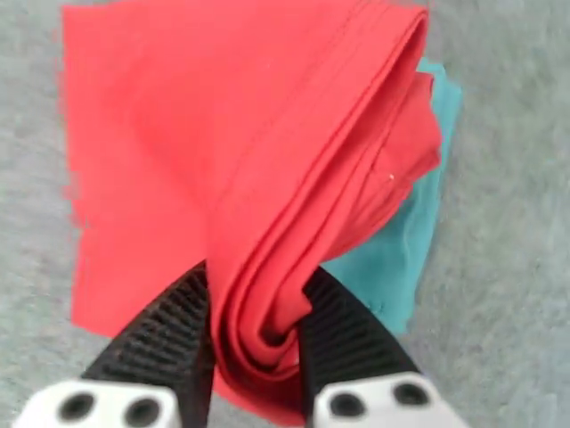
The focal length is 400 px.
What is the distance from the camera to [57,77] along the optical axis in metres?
0.204

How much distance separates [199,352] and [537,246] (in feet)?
0.793

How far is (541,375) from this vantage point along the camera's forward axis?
0.909ft

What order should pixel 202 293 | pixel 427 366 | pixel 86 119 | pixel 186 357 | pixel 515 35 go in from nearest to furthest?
pixel 186 357 < pixel 202 293 < pixel 86 119 < pixel 515 35 < pixel 427 366

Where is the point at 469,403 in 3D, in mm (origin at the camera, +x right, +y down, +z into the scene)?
(129, 132, 276)

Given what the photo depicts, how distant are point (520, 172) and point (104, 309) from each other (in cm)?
25.0

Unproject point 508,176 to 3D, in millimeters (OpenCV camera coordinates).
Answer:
(135, -20, 241)

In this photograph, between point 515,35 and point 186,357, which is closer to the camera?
point 186,357

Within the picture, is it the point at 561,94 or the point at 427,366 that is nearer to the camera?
the point at 561,94

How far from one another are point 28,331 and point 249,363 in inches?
7.36

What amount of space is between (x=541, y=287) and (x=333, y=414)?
24.4 cm

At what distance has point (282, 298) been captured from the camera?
10.2cm

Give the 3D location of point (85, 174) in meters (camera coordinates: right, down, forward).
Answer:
(-0.101, -0.018, 0.209)

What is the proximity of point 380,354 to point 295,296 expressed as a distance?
0.96 inches

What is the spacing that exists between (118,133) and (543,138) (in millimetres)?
238

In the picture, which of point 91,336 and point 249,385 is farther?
point 91,336

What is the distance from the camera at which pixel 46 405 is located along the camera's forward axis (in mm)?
72

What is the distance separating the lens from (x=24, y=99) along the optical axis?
0.205 m

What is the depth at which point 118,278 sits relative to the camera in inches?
8.39

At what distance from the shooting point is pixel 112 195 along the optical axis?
8.14 inches

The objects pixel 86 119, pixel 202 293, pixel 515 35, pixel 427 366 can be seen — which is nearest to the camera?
pixel 202 293

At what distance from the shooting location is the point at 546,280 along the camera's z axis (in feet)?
0.853

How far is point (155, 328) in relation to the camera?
0.094 metres
